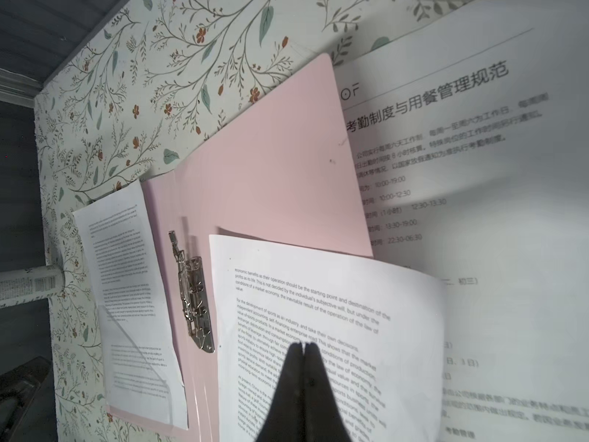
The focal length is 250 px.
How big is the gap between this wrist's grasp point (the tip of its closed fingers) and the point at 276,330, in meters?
0.125

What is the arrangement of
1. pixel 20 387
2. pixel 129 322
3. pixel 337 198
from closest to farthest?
pixel 337 198
pixel 20 387
pixel 129 322

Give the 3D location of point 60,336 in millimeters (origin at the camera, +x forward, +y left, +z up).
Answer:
(526, 469, -217)

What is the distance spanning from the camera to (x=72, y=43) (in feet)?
1.576

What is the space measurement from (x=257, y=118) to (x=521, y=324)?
0.230 metres

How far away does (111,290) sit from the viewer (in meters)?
0.402

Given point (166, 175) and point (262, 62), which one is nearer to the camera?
point (262, 62)

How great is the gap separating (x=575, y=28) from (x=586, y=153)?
6.2cm

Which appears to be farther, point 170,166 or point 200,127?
point 170,166

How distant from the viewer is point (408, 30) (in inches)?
6.49

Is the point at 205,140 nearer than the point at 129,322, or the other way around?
the point at 205,140

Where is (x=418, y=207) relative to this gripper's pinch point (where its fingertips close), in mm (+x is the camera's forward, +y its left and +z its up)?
(70, -82, 57)

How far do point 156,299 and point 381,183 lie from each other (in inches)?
12.21

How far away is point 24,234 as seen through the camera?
56.7 cm

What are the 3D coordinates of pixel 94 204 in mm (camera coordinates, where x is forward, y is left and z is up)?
(393, 303, 24)

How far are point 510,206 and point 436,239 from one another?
0.043m

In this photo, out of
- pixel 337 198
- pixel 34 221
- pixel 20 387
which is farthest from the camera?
pixel 34 221

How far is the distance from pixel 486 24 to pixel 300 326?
0.225 metres

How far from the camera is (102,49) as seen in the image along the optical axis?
391 mm

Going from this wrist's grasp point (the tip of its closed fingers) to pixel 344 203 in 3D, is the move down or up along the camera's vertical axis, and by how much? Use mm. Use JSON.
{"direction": "up", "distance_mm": 60}

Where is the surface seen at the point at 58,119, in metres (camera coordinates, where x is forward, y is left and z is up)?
(0.491, 0.449, 0.183)

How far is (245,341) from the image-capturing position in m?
0.240

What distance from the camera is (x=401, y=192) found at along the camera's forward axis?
0.560 feet

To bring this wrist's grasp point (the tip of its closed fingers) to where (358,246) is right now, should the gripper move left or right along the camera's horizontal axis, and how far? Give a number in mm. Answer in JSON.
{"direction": "right", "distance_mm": 40}

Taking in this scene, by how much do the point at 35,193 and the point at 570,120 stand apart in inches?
34.11

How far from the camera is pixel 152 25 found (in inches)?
12.63

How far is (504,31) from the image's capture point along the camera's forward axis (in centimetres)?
13.7
